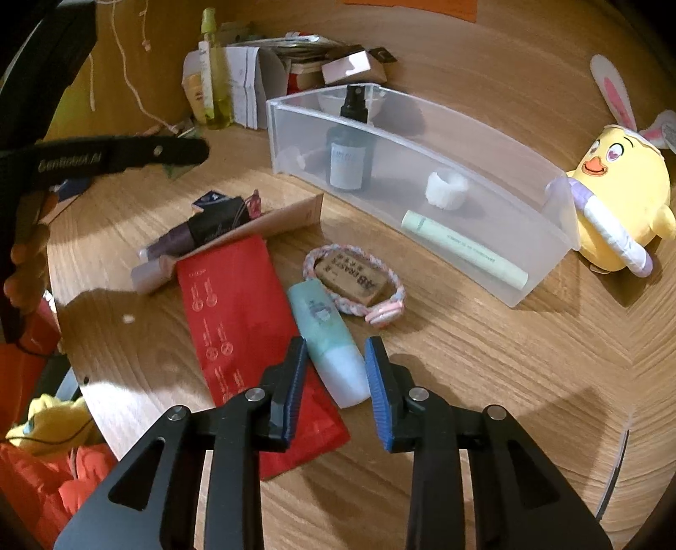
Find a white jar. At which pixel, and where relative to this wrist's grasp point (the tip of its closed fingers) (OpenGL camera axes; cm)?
[447,189], offset (6.8, 9.2, -1.2)

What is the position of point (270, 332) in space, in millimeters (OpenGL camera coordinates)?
(-31, -25, -123)

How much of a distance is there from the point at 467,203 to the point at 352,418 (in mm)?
135

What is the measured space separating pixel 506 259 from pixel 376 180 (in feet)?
0.344

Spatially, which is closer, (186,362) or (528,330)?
(186,362)

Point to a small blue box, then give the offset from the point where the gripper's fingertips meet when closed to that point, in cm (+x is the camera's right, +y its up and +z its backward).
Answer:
(209, 198), offset (-11.1, 11.0, -7.6)

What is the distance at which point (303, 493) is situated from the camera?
0.293 ft

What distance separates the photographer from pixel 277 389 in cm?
7.9

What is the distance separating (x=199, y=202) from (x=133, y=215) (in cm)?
8.7

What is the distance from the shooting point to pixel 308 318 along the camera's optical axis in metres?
0.127

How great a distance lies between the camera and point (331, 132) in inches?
6.65

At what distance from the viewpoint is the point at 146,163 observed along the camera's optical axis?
107mm

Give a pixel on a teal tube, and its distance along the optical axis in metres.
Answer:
(321, 322), 0.125 metres

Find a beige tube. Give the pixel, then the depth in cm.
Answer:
(271,220), 15.9 cm

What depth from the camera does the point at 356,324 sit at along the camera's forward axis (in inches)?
5.74

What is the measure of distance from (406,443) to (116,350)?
172 millimetres

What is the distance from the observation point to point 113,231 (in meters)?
0.188

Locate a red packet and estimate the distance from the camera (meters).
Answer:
(228, 305), 0.125 meters

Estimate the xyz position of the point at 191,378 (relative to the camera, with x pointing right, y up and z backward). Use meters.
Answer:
(-0.077, -0.052, -0.119)

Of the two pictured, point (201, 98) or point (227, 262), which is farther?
point (201, 98)

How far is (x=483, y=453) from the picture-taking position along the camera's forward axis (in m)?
0.052

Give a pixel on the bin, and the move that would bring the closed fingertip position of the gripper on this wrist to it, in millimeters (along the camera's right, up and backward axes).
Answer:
(427,140), offset (110, 203, -134)

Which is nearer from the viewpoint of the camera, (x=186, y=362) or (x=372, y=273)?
(x=186, y=362)
